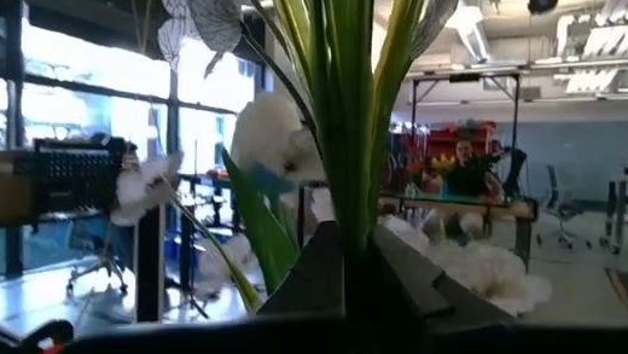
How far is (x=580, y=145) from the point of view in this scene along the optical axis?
201.12 inches

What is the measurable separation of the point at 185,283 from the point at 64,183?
148.1 cm

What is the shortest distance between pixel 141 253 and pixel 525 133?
4.98m

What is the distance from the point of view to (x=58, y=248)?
361.3cm

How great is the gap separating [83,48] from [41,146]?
2097mm

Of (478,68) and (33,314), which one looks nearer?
(33,314)

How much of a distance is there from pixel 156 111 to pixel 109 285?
1.82 metres

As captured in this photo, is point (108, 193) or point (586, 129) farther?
point (586, 129)

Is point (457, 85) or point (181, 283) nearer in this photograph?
point (181, 283)

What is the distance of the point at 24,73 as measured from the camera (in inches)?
134.76

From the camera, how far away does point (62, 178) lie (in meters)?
2.20

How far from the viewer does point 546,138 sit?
5210mm

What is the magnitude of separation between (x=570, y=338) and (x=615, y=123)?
21.100 feet

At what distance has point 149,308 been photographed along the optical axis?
2.53 meters

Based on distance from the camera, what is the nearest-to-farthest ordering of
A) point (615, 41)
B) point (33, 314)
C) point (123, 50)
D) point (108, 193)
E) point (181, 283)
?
point (108, 193), point (33, 314), point (181, 283), point (123, 50), point (615, 41)

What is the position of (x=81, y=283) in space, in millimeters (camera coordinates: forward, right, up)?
(3330, -1922, -880)

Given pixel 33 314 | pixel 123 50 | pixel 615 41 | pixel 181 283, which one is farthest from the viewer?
pixel 615 41

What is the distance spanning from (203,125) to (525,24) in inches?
165.74

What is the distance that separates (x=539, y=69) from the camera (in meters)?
5.23

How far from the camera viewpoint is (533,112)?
206.93 inches

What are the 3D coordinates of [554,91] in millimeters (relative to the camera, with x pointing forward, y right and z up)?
(5189, 3300, 1175)

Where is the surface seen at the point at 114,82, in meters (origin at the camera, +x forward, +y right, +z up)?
(3.968, -1.974, 0.935)

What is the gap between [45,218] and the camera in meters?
2.17
